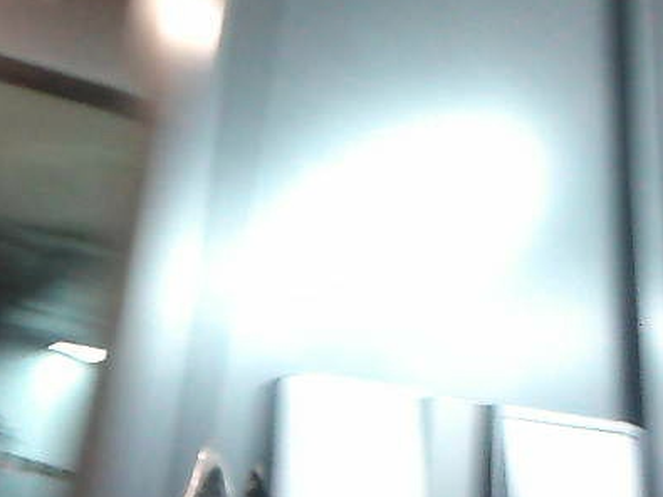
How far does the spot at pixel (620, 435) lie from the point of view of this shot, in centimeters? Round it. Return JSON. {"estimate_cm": 38}
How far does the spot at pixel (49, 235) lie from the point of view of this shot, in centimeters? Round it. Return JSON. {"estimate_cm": 248}
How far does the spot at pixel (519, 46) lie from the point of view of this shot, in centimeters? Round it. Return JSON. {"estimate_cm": 43}
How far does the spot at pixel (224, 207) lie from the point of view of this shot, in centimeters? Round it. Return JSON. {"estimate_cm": 31}
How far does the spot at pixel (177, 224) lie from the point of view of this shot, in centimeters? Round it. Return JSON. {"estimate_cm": 30}
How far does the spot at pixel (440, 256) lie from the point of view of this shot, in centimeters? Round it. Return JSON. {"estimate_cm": 36}
